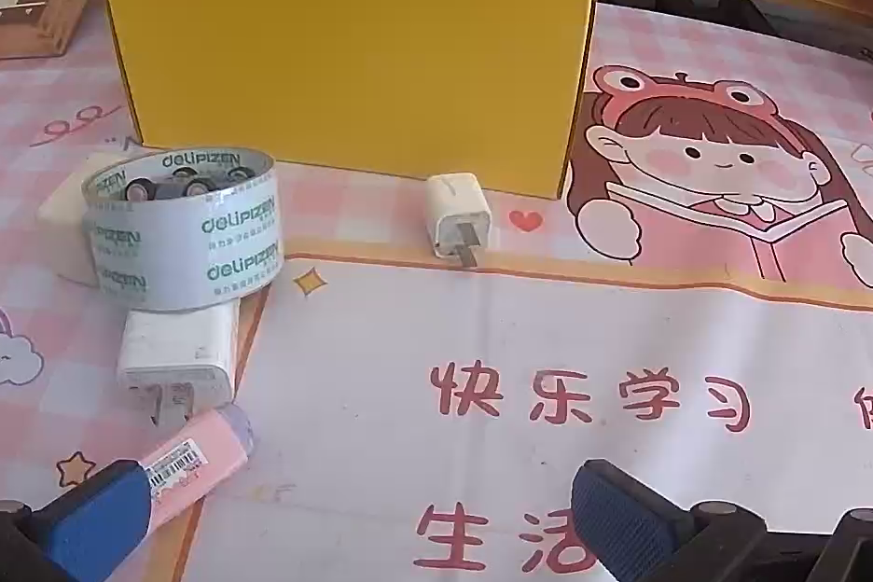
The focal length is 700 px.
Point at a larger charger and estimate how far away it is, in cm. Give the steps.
Location: (179, 361)
Opposite edges: (117, 362), (234, 362)
Size in the image = 234 - 117 = 117 px
Actual size ~ 4.5 cm
Distance = focal length * actual size / size in the image = 700 * 4.5 / 117 = 26.9 cm
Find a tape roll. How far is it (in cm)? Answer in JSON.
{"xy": [186, 227], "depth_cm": 25.1}
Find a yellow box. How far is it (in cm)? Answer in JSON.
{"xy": [353, 74], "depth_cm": 32.2}
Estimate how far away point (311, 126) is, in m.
0.352
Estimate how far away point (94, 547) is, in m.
0.099
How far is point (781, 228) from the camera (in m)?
0.333
